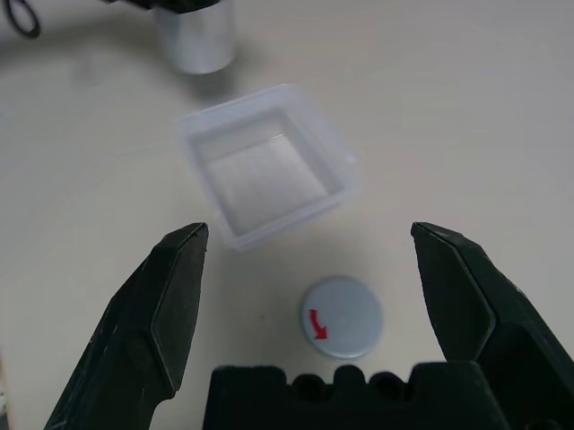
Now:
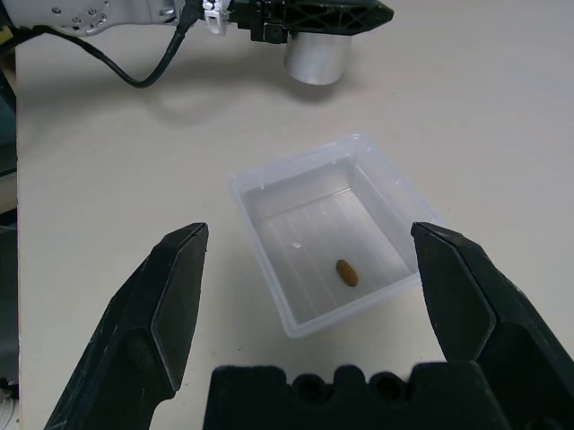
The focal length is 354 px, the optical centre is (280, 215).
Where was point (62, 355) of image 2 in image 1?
[25, 284]
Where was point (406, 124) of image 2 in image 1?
[334, 80]
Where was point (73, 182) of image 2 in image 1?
[15, 134]
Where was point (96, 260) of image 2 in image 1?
[49, 204]
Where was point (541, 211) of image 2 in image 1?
[439, 150]
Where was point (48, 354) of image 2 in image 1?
[12, 285]
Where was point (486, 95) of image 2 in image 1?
[403, 54]
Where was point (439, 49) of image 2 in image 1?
[366, 12]
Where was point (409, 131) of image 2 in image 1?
[336, 85]
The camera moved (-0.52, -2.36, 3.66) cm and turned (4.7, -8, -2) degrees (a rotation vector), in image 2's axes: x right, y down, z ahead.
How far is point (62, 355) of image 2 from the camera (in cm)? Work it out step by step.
In image 1: (25, 284)
Lens distortion: small
Without the rotation = (25, 284) rotated by (-4.7, 8, 2) degrees = (88, 300)
Disparity in y = 300 - 355 = -55 px
Pixels from centre = 300 - 215 = 85 px
Depth = (focal length * move down - pixels from centre * move ahead) / disparity = (354 * (-2.36) - 85 * 3.66) / (-55) = (-835.44 - 311.1) / (-55) = -1146.54 / (-55) = 20.8 cm
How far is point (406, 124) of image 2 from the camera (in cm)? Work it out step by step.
In image 1: (334, 80)
Lens distortion: small
Without the rotation = (334, 80) rotated by (-4.7, 8, 2) degrees = (388, 111)
Disparity in x = 388 - 406 = -18 px
Pixels from centre = 388 - 280 = 108 px
Depth = (focal length * move right - pixels from centre * move ahead) / disparity = (354 * (-0.52) - 108 * 3.66) / (-18) = (-184.08 - 395.28) / (-18) = -579.36 / (-18) = 32.2 cm
